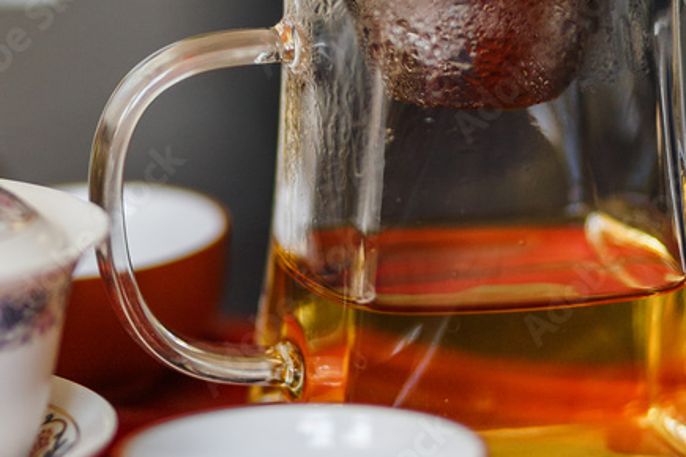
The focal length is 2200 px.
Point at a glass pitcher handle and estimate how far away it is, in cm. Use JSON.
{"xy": [112, 200], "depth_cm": 43.7}
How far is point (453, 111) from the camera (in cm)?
44.1
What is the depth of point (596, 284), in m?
0.443
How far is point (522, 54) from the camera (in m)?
0.432
